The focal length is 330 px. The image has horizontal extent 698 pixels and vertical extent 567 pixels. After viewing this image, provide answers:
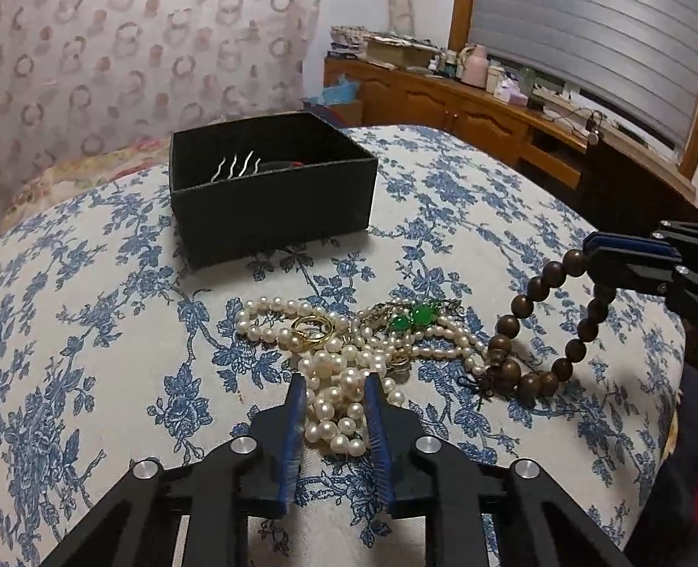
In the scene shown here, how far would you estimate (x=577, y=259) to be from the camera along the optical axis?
12.9 cm

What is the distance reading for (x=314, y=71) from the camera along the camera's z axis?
1.941 metres

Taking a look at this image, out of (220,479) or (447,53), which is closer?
(220,479)

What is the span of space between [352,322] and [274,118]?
0.672 feet

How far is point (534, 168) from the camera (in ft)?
3.789

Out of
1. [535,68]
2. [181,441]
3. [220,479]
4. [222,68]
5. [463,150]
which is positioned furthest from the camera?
[222,68]

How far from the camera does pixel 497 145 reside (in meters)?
1.226

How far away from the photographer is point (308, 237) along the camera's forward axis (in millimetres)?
217

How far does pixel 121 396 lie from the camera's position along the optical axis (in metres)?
0.124

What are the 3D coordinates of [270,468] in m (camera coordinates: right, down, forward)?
(-0.019, 0.045, 0.069)

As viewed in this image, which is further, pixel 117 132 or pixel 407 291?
pixel 117 132

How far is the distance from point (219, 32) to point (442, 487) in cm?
219.5

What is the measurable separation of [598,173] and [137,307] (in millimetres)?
884

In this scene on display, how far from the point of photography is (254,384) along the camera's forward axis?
14.1 cm

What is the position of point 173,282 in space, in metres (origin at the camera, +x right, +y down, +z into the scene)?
(-0.109, -0.002, 0.182)

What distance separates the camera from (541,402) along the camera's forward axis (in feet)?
0.478

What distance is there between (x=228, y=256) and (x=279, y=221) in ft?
0.128

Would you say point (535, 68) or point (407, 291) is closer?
point (407, 291)

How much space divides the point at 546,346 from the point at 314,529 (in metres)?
0.166

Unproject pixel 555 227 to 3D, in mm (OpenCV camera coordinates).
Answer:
(216, -62, 290)

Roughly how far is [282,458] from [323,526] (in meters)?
0.055

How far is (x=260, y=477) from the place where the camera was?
66 mm

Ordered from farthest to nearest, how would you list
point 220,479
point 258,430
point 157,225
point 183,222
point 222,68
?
point 222,68
point 157,225
point 183,222
point 258,430
point 220,479
